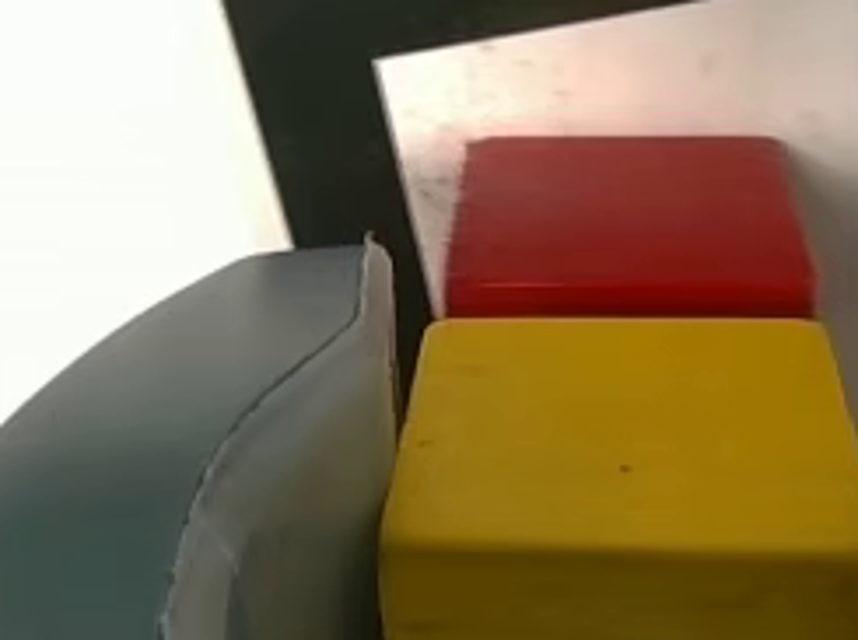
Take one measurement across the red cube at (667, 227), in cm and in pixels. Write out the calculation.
Physical size ~ 3.9 cm
Endpoints: (453, 227), (803, 227)
Size in pixels = 803 - 453 = 350 px
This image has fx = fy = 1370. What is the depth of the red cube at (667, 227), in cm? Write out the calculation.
Distance = focal length * physical size / size in pixels = 1370 * 3.9 / 350 = 15.3 cm
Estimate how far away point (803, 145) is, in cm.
17.7
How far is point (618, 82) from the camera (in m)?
0.176
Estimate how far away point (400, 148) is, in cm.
18.5
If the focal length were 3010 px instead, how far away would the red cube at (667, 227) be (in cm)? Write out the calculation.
Distance = focal length * physical size / size in pixels = 3010 * 3.9 / 350 = 33.5 cm
